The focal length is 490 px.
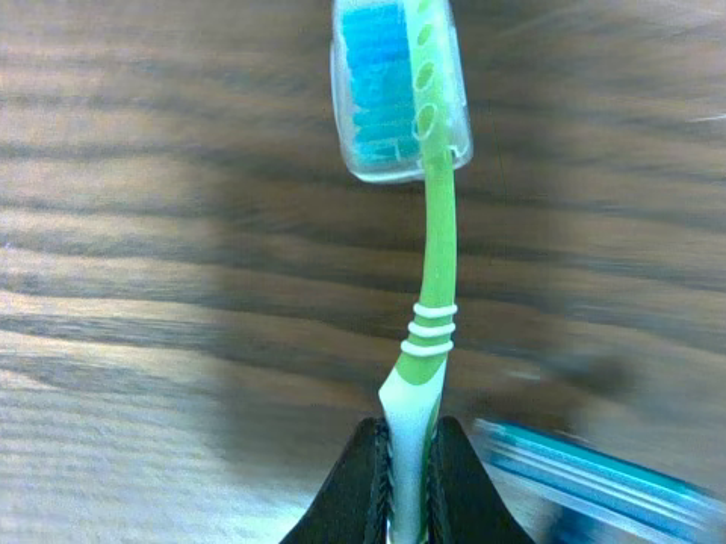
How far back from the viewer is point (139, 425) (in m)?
0.122

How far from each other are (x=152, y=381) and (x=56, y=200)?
49 mm

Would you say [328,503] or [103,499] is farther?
[103,499]

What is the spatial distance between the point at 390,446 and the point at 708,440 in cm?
8.0

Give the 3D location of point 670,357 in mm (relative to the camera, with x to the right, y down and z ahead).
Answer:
(71, 20, 108)

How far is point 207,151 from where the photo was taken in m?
0.117

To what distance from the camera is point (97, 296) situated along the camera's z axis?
0.399 ft

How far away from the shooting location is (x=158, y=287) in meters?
0.120

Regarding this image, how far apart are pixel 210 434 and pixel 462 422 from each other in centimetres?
6.0

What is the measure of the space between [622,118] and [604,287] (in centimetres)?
3.9

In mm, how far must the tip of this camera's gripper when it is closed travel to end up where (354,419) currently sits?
23

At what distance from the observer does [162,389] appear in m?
0.121

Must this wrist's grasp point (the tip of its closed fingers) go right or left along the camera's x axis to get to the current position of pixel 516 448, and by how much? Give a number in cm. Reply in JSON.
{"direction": "right", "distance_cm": 2.7}

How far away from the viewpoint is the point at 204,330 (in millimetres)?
119

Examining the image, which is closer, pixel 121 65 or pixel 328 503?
pixel 328 503

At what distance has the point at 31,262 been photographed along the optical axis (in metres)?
0.123

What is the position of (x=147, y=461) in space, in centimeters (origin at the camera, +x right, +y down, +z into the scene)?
(-5.2, 4.6, 12.2)

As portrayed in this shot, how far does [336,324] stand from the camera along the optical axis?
0.381 ft

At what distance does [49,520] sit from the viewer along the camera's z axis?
12.6cm

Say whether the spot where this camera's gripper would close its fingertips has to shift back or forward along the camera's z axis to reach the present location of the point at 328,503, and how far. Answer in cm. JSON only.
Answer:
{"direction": "back", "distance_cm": 3.0}

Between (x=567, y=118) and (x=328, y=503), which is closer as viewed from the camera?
(x=328, y=503)

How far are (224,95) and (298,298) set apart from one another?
5.0 centimetres

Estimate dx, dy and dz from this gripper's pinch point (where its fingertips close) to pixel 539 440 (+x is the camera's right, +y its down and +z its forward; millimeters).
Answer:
(32, 2, 7)

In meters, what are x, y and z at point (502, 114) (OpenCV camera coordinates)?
(0.032, -0.036, 0.110)

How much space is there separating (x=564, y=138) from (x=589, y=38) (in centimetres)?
2.3
